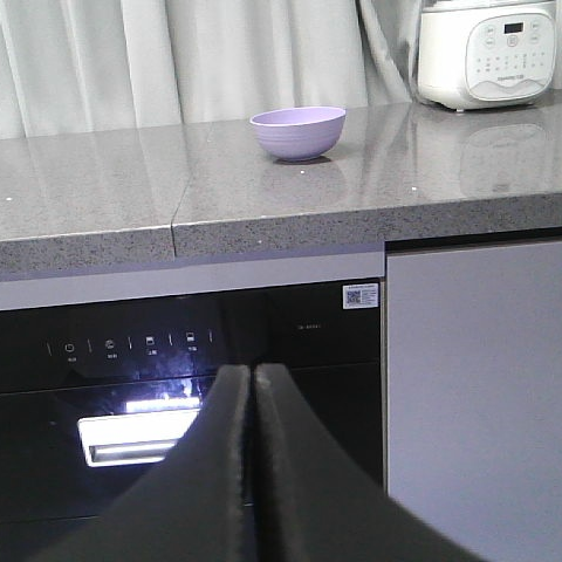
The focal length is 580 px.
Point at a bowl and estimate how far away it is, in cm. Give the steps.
Location: (296, 134)
Edge pixels: (258, 138), (341, 130)
Apparent size = sqrt((341 - 258)^2 + (138 - 130)^2) = 83 px
Actual size ≈ 11.1 cm
Depth = focal length * actual size / apparent size = 580 * 11.1 / 83 = 77.6 cm
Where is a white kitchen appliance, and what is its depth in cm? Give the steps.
Location: (486, 52)
Edge pixels: (418, 55), (555, 55)
Apparent size = 555 - 418 = 137 px
Actual size ≈ 22.7 cm
Depth = focal length * actual size / apparent size = 580 * 22.7 / 137 = 96.1 cm
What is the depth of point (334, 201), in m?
0.627
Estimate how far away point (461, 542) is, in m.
0.807
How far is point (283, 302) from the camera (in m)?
0.661
